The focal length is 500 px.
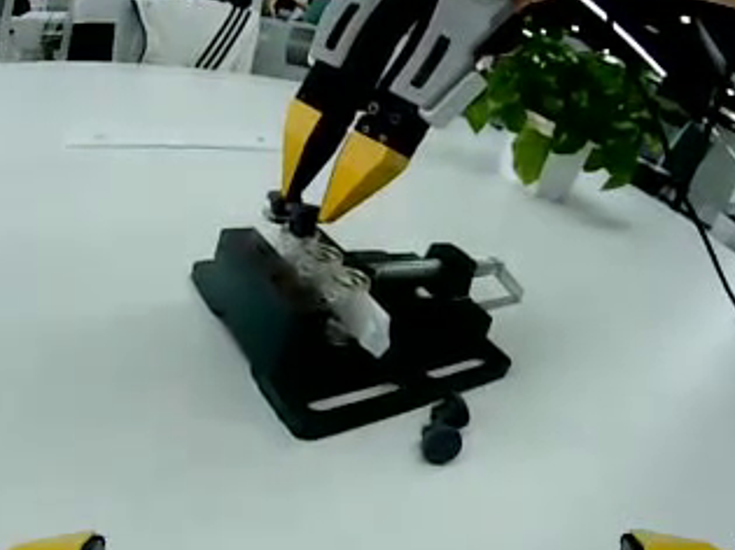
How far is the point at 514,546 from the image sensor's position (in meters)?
0.18

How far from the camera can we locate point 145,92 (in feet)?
2.26

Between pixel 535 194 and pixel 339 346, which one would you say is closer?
pixel 339 346

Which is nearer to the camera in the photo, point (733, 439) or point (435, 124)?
point (435, 124)

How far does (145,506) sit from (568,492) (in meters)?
0.20

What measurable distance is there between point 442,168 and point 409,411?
53.8 cm

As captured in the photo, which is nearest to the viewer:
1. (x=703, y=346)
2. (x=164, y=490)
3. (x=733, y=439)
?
(x=164, y=490)

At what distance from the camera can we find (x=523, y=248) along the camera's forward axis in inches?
20.93

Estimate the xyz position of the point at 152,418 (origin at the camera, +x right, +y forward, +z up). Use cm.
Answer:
(-8.9, 18.3, -5.8)

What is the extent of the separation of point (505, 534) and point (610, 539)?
0.06 meters

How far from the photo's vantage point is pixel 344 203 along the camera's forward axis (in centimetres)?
22.7

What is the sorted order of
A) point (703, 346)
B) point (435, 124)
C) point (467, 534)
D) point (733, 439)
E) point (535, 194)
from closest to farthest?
point (467, 534)
point (435, 124)
point (733, 439)
point (703, 346)
point (535, 194)

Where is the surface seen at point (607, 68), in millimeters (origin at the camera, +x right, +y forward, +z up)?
(354, 626, 314)

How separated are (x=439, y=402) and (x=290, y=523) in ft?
0.38

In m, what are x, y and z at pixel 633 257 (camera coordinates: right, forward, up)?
(0.407, 0.680, 0.036)

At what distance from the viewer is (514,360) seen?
0.32m

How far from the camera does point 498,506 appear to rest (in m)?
0.20

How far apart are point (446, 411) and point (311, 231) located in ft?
0.36

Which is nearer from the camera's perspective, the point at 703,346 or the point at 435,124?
the point at 435,124

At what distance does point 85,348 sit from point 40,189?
0.21 meters

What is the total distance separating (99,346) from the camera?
209 mm

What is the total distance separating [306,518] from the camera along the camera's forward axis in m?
0.17

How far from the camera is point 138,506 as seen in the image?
0.14 m
